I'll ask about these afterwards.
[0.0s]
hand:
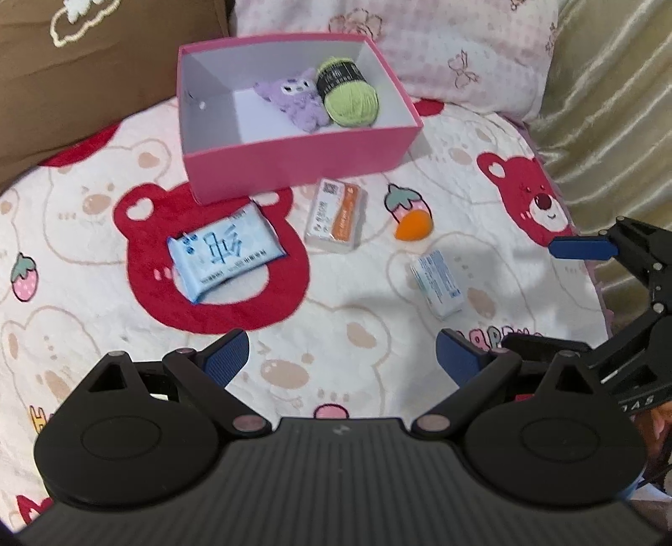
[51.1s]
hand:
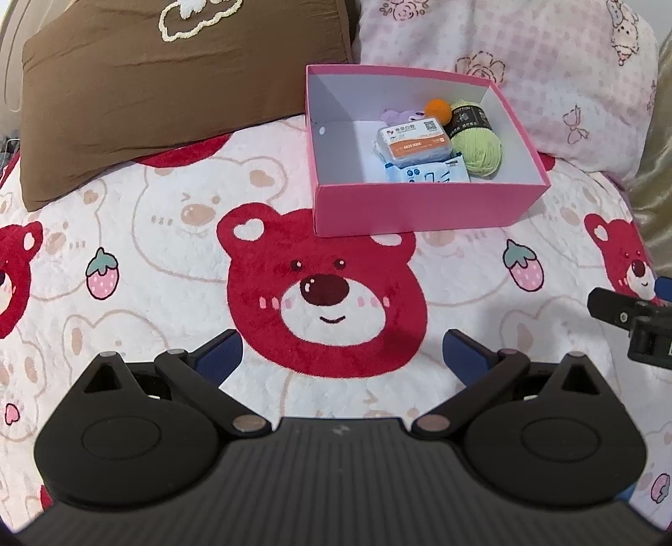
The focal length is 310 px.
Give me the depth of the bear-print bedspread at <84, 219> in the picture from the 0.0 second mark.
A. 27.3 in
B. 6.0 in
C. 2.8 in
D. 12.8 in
D
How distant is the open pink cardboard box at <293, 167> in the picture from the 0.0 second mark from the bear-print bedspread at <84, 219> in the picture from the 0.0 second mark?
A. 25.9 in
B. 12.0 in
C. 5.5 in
B
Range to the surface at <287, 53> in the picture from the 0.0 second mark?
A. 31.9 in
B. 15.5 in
B
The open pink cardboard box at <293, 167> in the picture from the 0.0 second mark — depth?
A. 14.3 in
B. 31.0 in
A
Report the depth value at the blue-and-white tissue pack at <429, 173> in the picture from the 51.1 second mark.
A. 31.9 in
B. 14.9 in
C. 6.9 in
B
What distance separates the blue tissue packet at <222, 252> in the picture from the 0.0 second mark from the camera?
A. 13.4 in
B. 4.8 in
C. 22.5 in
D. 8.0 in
A
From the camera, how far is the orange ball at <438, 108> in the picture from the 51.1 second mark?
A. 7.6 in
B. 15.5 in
B
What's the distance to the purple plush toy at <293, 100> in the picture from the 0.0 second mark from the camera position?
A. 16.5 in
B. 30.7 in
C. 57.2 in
A
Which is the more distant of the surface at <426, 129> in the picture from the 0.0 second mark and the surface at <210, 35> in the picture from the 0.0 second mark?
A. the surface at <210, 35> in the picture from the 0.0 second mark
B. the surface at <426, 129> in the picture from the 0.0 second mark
B
